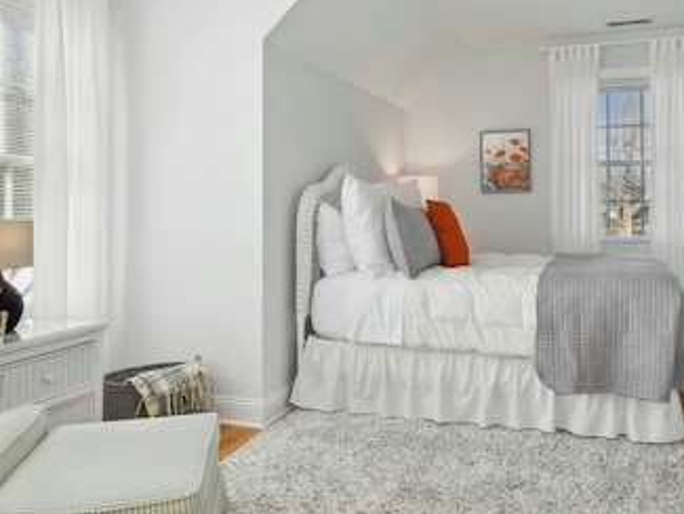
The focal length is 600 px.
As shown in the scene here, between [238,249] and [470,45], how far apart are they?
3005mm

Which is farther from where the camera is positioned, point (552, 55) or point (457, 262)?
point (552, 55)

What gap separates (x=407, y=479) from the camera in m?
2.47

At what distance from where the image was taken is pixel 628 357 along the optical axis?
2647mm

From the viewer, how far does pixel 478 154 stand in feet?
16.6

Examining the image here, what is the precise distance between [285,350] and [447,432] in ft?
3.23

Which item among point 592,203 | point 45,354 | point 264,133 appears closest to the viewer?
point 45,354

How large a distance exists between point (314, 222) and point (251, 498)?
1505 mm

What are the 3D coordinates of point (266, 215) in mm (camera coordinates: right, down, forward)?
(-376, -223, 3138)

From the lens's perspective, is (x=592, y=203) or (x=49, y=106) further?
(x=592, y=203)

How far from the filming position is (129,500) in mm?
1594

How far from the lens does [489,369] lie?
2955mm

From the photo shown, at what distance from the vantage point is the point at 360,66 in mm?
4036

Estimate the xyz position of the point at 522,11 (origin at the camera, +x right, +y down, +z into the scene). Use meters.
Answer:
(1.29, -1.74, 4.01)

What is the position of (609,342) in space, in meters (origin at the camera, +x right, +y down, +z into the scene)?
(1.24, 0.39, 2.69)

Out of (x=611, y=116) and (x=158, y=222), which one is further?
(x=611, y=116)

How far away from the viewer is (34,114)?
2.91m

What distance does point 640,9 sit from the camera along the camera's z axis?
3.86m

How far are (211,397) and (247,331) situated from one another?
0.37 m

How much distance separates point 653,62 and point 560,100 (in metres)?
0.74

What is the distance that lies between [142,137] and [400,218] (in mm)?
1474

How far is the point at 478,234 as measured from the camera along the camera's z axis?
5.15 metres

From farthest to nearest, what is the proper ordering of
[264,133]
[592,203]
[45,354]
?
1. [592,203]
2. [264,133]
3. [45,354]
